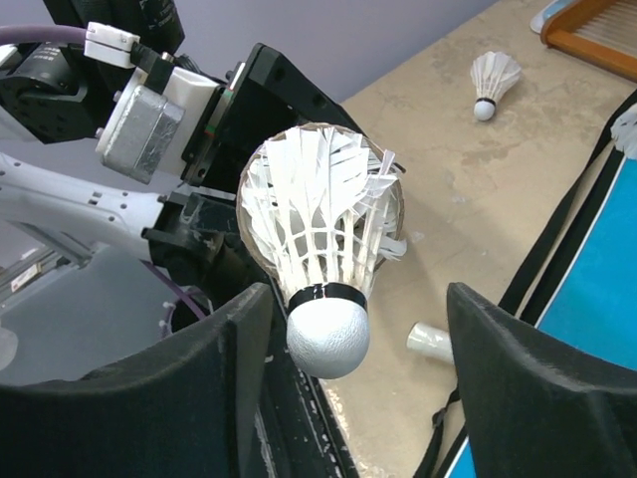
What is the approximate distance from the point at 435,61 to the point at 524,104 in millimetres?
201

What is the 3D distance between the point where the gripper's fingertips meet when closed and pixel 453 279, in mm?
337

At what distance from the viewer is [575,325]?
36.4cm

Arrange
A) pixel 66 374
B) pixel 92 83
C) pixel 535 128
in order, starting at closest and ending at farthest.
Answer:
pixel 92 83 < pixel 535 128 < pixel 66 374

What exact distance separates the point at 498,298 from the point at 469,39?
48.1cm

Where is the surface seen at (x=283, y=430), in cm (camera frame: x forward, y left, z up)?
(44.4, 3.5, -19.6)

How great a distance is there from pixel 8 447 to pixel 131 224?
46.4cm

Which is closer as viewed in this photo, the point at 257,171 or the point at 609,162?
the point at 257,171

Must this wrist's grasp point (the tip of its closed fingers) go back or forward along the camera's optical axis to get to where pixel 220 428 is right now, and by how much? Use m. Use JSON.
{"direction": "back", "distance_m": 0.053}

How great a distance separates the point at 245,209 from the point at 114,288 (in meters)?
0.62

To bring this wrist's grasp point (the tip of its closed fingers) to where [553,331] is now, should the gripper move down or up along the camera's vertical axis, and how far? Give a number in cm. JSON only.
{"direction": "down", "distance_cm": 6.6}

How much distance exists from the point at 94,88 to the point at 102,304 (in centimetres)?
47.8

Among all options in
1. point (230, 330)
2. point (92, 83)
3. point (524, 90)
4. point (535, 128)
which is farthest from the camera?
point (524, 90)

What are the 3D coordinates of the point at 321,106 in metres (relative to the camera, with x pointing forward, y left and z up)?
(0.278, -0.003, 0.085)

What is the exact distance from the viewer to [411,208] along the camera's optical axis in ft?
1.78

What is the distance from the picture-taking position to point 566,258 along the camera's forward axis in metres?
0.40

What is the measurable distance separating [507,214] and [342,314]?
0.40 m

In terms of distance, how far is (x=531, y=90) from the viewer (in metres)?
0.57

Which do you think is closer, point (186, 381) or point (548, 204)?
point (186, 381)

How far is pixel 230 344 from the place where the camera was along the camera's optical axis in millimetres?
102

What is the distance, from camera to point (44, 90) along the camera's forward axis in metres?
0.32

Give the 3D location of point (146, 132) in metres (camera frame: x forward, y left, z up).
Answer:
(0.212, 0.080, 0.050)

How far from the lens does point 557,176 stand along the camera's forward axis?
469mm

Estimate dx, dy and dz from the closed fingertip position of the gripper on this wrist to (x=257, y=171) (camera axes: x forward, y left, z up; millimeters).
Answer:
(17, 37, 43)

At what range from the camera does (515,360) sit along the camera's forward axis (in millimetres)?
78

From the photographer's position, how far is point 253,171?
0.548ft

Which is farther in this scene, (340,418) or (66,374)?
(66,374)
